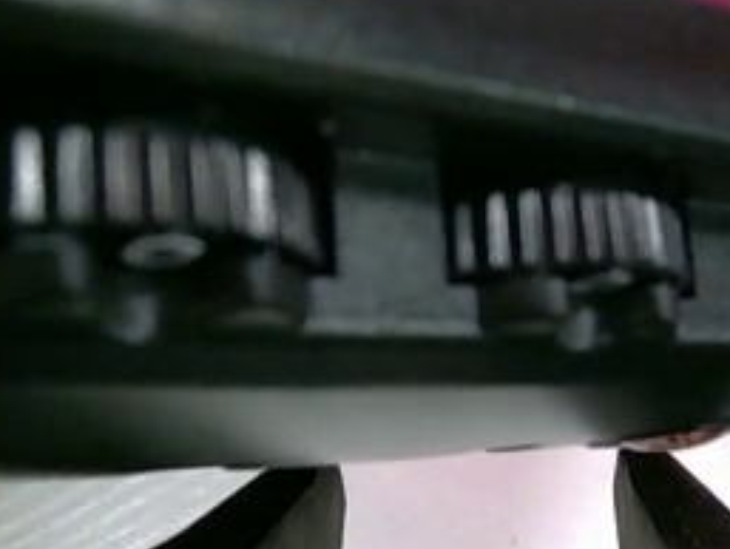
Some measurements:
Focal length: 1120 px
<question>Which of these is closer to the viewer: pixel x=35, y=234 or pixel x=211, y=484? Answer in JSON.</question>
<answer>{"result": "pixel x=35, y=234"}</answer>
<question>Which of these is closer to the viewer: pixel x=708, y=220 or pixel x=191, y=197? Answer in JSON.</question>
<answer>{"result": "pixel x=191, y=197"}</answer>
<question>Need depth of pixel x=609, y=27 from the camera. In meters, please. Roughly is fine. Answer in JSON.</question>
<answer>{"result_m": 0.07}</answer>
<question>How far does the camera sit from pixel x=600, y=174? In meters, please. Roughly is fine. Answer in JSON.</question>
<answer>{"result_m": 0.07}</answer>
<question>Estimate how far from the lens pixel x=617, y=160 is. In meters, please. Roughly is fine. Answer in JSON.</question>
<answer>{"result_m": 0.07}</answer>
